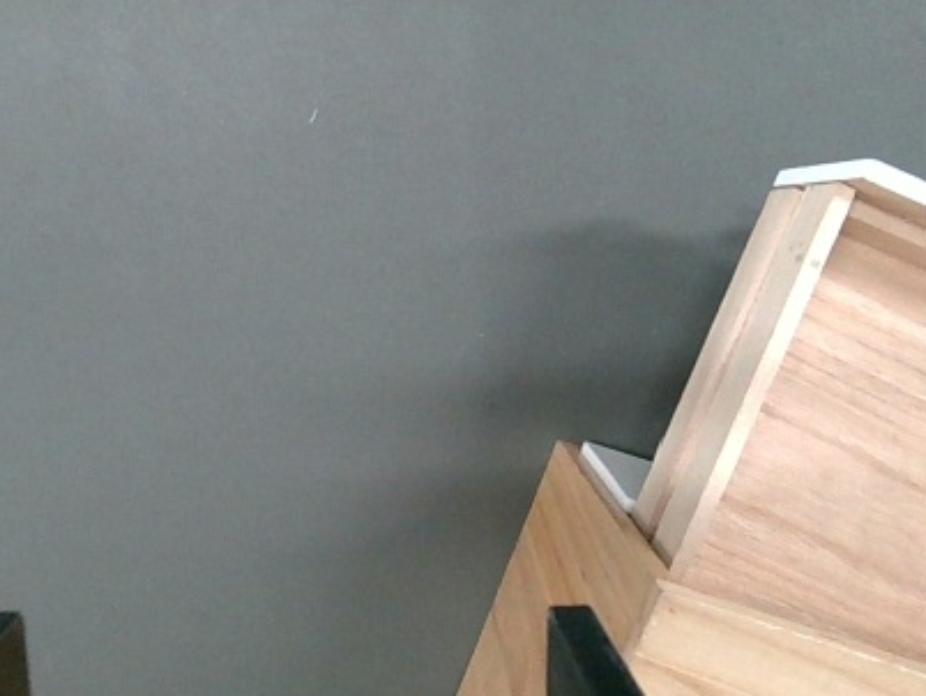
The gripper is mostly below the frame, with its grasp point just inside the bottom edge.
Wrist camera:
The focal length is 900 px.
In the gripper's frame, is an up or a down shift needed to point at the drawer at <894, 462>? down
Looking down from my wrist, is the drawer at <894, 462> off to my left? no
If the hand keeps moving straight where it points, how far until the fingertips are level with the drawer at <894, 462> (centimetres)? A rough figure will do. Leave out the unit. 28
